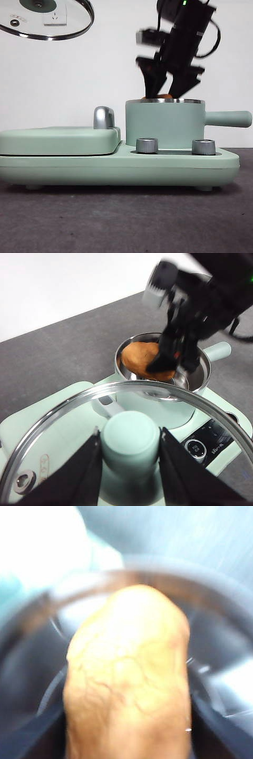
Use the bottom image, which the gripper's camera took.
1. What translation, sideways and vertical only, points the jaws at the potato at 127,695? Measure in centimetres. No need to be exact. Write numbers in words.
left zero centimetres; up two centimetres
